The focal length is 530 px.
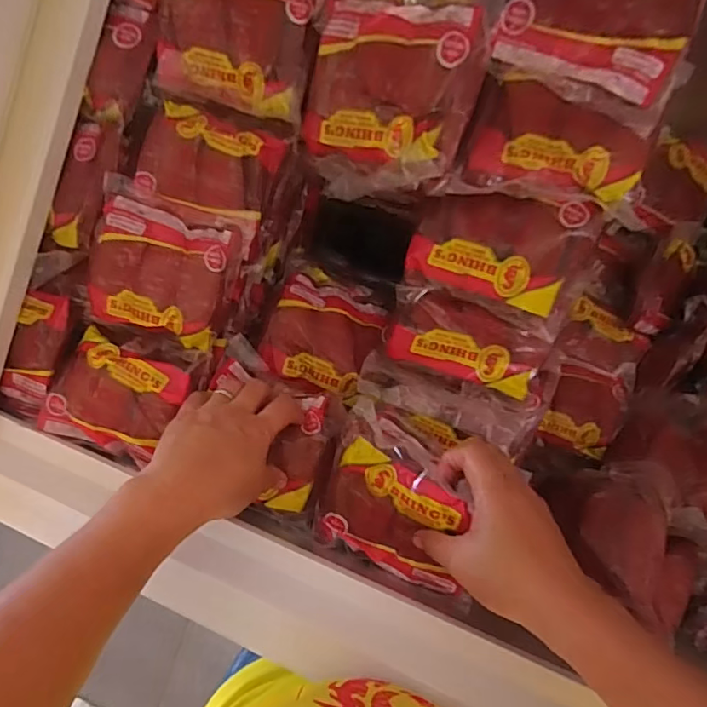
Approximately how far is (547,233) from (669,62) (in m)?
0.13

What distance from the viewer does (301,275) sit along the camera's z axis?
0.49 meters

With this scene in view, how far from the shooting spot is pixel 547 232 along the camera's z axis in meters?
0.44

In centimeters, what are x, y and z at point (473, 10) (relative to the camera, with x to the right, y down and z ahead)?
(7.7, -22.9, 41.0)

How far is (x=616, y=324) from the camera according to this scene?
0.61m

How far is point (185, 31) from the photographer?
0.45m

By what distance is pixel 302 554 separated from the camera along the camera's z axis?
1.276 ft

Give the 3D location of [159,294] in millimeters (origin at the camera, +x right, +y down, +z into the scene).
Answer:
(-162, -46, 434)

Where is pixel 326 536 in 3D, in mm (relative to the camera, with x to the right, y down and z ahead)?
(-24, 155, 426)

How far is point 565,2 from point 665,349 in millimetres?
342

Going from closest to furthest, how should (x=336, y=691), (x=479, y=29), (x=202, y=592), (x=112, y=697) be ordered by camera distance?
(x=336, y=691)
(x=202, y=592)
(x=479, y=29)
(x=112, y=697)

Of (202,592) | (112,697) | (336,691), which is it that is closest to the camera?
(336,691)

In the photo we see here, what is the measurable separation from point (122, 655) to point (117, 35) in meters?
1.60

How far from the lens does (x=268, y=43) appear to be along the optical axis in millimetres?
449

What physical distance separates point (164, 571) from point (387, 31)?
1.388 feet

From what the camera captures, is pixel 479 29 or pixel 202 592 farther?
pixel 479 29

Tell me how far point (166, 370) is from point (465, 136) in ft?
0.97

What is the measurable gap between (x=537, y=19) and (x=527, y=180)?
0.353 feet

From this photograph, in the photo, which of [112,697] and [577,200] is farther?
[112,697]

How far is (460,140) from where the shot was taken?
0.43 m

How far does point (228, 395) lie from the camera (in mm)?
399

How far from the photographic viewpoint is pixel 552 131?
0.43 metres
